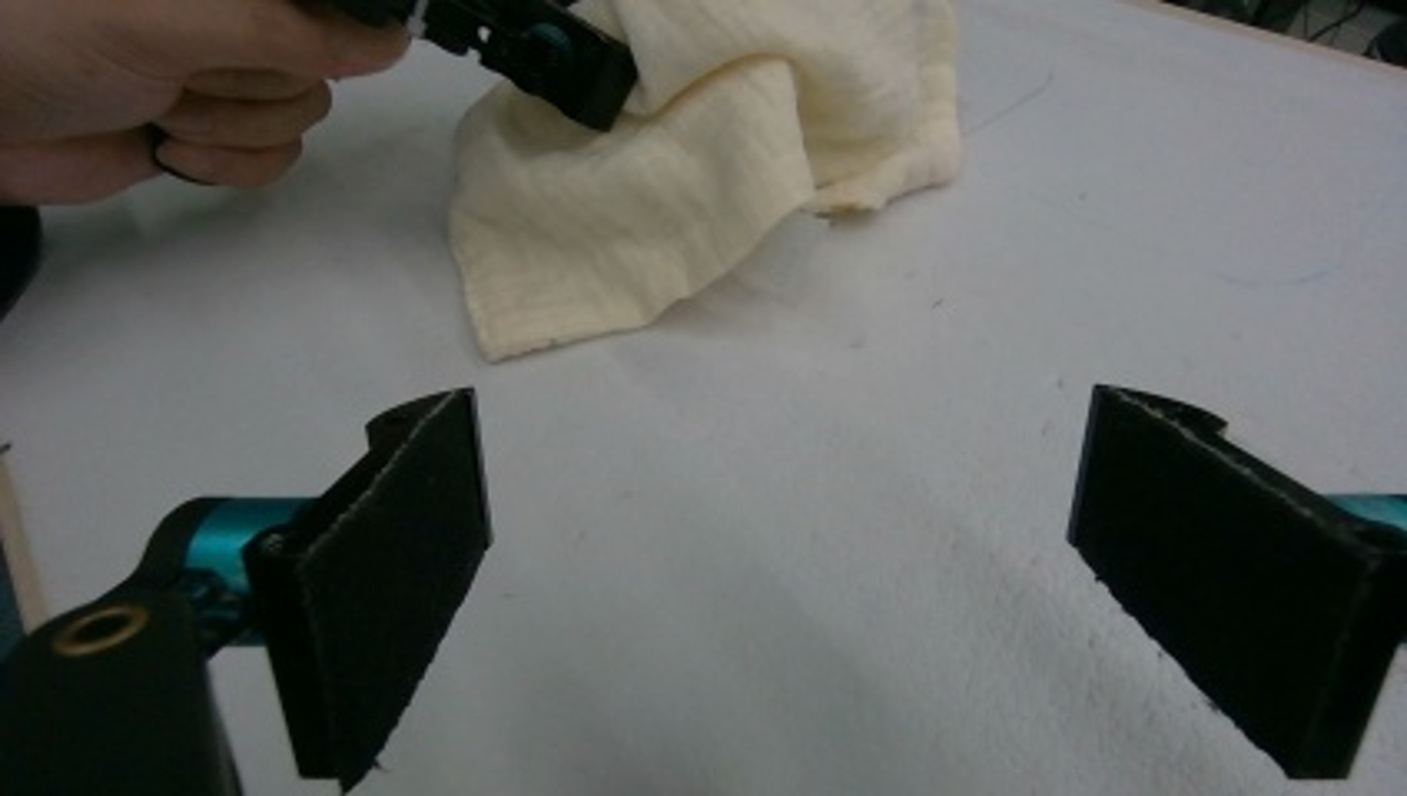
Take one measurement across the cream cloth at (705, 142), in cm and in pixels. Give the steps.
Real size ≈ 17.8 cm
Opposite edges: (451, 201), (952, 85)
Size in pixels = √((952 − 451)² + (201 − 85)²) = 514 px
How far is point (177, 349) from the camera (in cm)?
20.8
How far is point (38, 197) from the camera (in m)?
0.206
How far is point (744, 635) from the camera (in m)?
0.148
